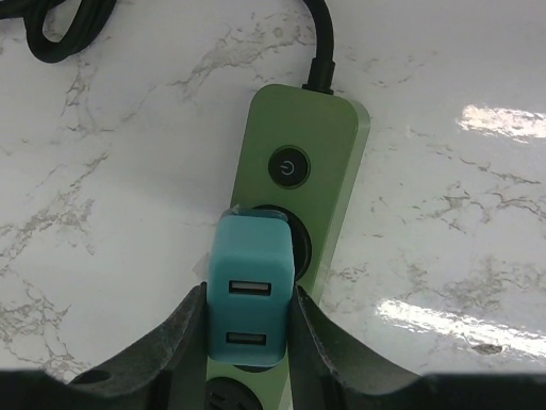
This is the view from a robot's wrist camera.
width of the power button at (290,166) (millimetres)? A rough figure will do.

16

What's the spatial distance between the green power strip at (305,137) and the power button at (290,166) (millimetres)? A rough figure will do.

12

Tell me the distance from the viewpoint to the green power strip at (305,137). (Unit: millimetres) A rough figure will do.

156

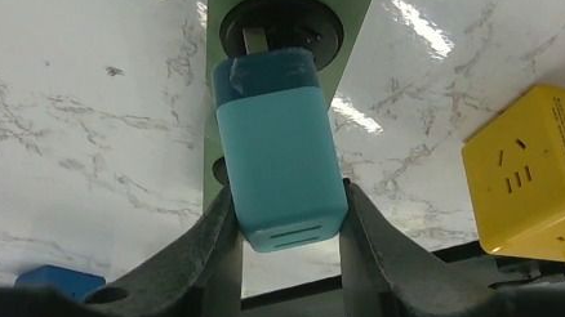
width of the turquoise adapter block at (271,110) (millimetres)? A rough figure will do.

26

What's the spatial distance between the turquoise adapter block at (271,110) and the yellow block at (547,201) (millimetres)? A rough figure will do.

138

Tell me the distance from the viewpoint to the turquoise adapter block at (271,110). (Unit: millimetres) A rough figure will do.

124

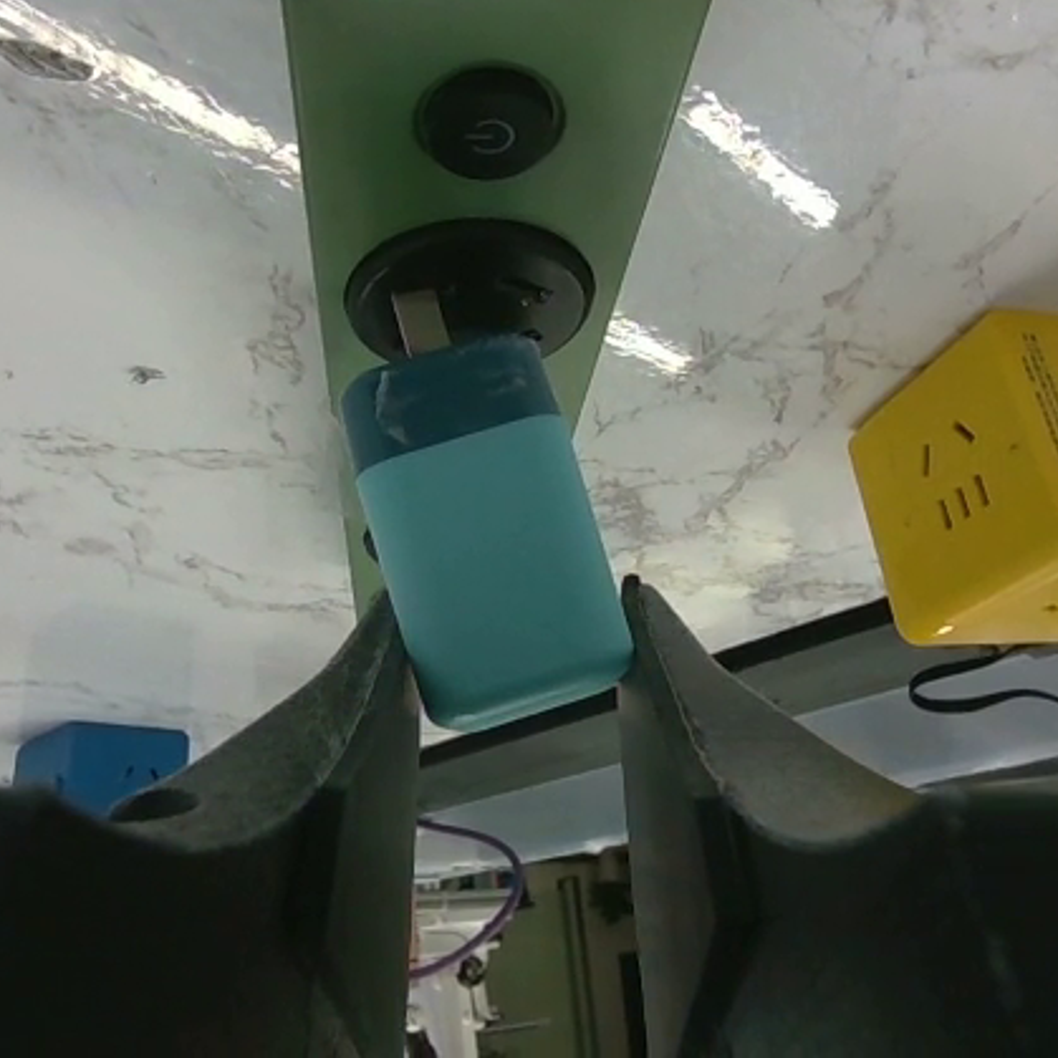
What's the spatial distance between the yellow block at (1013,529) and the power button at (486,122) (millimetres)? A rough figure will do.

151

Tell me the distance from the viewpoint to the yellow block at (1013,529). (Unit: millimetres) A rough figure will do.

206

